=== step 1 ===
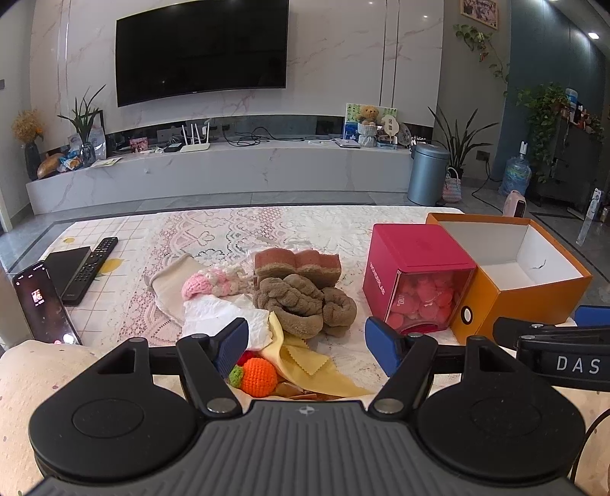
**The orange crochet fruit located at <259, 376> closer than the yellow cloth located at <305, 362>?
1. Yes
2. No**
1. Yes

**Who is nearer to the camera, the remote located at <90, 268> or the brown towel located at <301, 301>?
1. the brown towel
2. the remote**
1. the brown towel

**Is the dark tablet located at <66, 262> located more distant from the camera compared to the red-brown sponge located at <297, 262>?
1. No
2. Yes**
2. Yes

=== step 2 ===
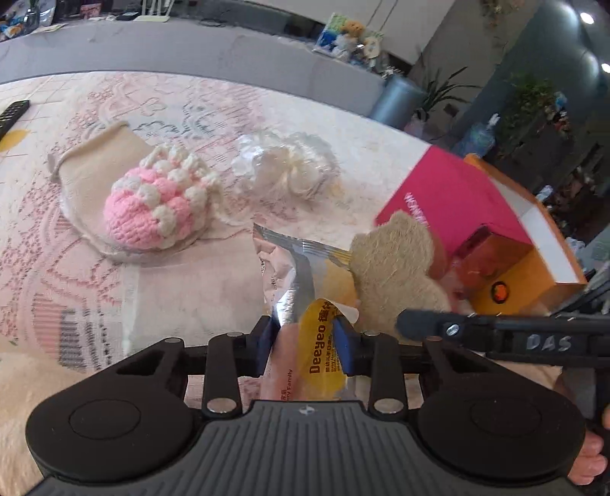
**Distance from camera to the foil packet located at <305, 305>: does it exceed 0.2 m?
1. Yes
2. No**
2. No

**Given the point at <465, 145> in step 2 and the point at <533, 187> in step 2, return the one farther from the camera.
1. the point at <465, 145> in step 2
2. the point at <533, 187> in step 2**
2. the point at <533, 187> in step 2

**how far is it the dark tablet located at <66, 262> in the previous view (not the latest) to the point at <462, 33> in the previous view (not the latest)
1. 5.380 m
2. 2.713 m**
2. 2.713 m

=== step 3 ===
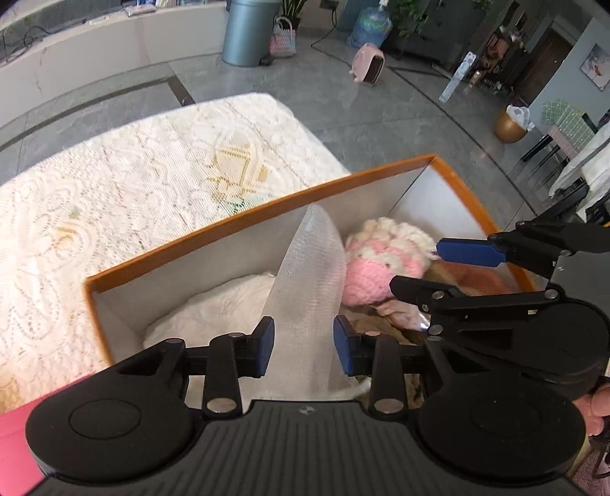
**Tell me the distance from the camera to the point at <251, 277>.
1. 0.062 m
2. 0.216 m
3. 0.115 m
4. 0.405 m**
2. 0.216 m

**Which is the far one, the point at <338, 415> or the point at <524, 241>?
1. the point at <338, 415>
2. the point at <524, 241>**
2. the point at <524, 241>

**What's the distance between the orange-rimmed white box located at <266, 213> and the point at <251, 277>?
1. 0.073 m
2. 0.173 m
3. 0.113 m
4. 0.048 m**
1. 0.073 m

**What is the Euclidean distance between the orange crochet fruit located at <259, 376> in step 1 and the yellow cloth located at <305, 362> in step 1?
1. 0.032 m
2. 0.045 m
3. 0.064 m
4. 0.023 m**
3. 0.064 m

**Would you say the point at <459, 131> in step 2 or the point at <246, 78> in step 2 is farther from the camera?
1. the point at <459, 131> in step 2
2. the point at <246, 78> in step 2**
1. the point at <459, 131> in step 2

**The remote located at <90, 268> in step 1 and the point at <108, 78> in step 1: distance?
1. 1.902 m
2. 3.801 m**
1. 1.902 m

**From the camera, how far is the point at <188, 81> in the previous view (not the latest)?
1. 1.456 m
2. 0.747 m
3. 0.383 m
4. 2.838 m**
3. 0.383 m

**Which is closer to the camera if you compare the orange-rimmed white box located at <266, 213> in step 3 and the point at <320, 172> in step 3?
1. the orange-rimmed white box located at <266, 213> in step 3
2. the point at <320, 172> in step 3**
1. the orange-rimmed white box located at <266, 213> in step 3

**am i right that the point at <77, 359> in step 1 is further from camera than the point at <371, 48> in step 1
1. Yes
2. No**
2. No

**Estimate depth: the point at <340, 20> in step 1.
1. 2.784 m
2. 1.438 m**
2. 1.438 m

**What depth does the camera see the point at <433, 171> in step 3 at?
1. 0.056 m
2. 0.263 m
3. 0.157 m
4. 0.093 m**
2. 0.263 m

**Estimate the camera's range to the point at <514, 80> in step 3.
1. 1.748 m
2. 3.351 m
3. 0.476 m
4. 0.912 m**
2. 3.351 m

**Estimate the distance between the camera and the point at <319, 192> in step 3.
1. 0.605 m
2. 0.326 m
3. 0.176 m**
3. 0.176 m

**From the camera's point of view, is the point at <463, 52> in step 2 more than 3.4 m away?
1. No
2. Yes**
1. No

